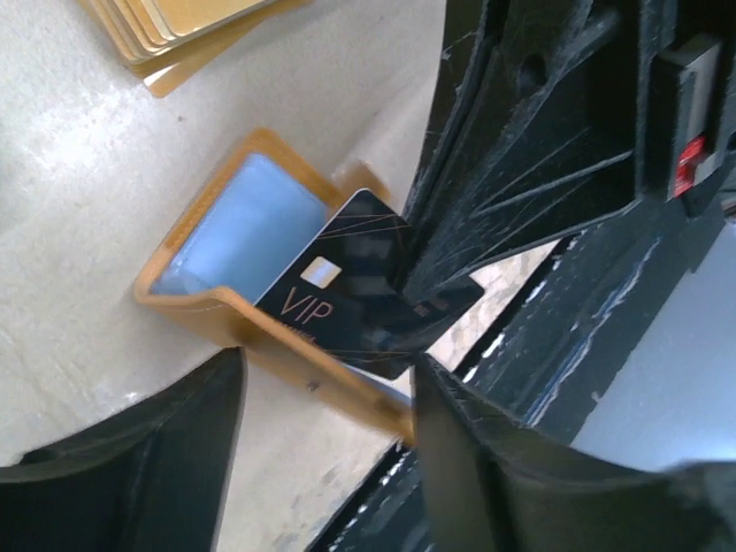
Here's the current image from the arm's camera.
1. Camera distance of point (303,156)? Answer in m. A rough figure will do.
0.21 meters.
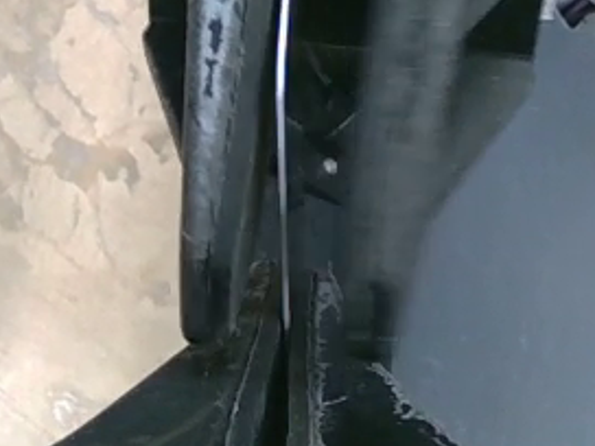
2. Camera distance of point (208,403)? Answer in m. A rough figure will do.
0.09 meters.
